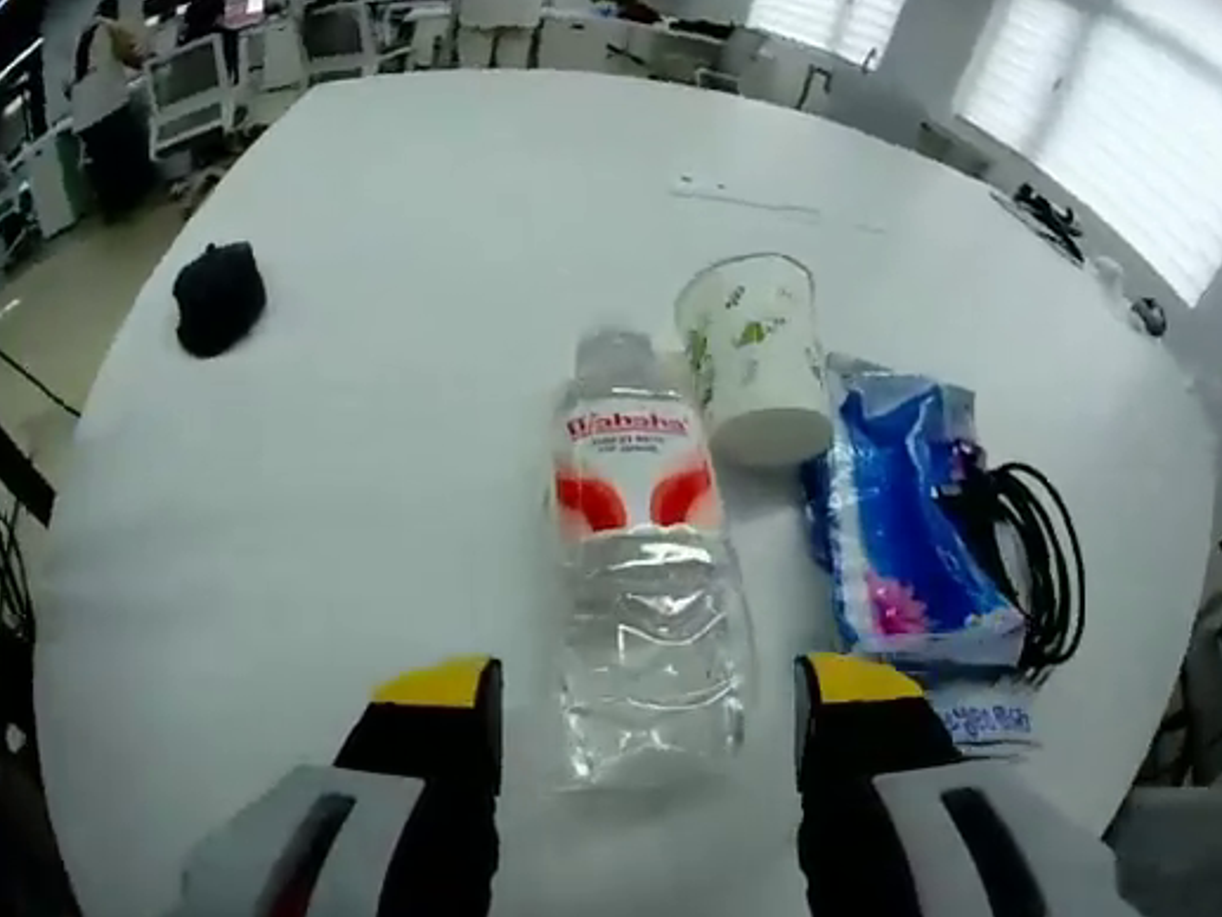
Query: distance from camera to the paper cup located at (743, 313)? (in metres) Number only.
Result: 0.202
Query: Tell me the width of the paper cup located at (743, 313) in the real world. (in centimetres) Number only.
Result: 5.6
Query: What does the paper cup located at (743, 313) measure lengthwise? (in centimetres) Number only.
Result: 9.5
